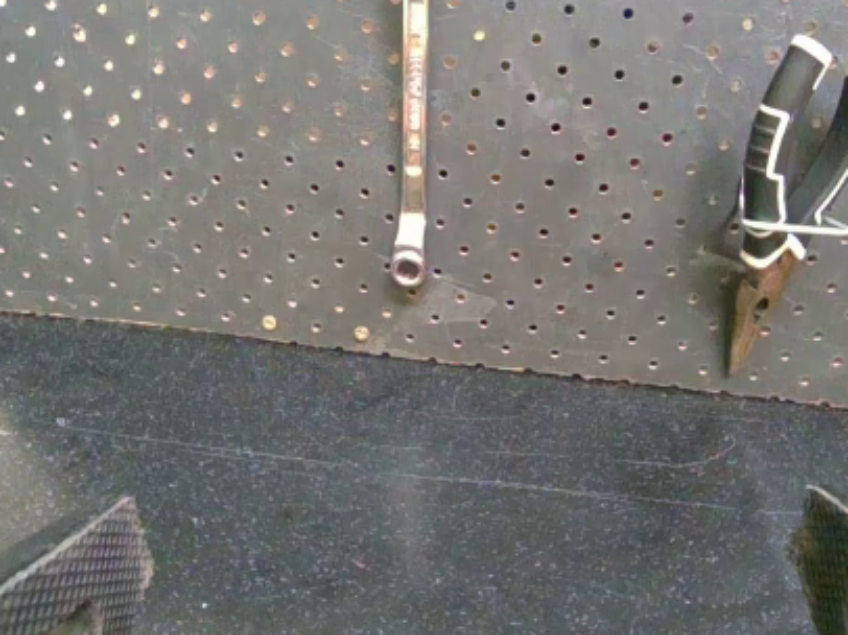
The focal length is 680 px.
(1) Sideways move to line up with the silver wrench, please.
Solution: Left: 0.034 m.
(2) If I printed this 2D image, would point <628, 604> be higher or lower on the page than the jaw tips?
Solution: Lower.
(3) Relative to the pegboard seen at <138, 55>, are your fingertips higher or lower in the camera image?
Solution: Lower.
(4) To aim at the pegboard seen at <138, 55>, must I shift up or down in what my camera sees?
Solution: Up.
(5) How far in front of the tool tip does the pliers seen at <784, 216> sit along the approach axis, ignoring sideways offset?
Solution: Roughly 0.207 m.
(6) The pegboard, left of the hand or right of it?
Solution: Left.
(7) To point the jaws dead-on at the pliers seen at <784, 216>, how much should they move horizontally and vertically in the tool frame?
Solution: Right: 0.126 m; down: 0.028 m.
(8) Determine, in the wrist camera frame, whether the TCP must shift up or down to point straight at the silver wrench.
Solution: Up.
